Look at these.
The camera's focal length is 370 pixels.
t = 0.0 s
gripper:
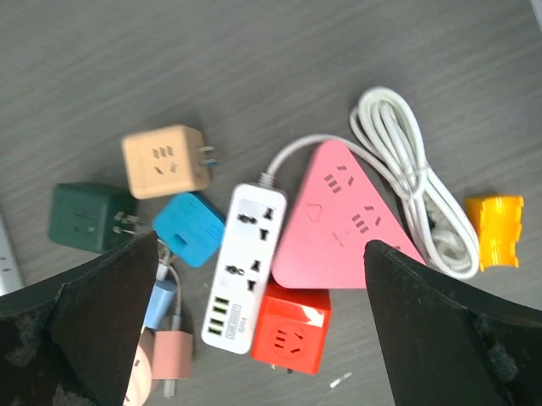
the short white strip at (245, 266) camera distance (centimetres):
34
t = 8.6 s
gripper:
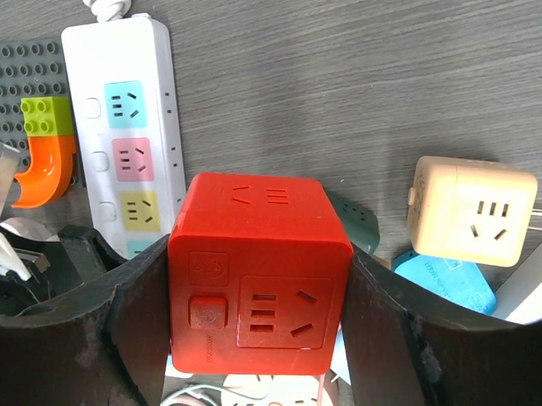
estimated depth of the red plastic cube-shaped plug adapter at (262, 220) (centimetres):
12
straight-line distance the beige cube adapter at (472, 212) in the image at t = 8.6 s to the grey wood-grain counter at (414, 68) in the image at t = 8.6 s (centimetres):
11
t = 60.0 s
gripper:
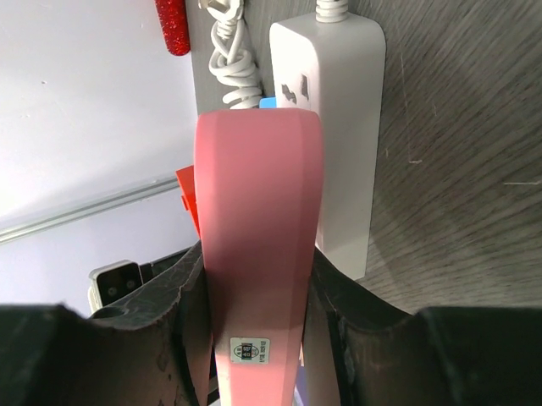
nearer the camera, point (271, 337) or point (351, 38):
point (271, 337)
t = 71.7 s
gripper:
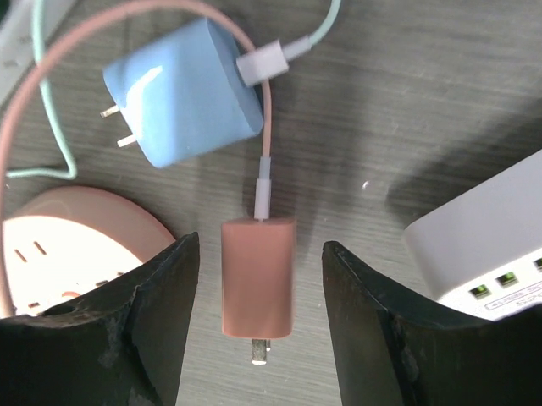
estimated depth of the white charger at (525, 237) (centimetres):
12
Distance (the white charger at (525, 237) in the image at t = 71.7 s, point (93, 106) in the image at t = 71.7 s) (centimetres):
17
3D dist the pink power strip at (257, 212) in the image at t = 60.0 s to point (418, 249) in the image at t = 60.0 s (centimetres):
11
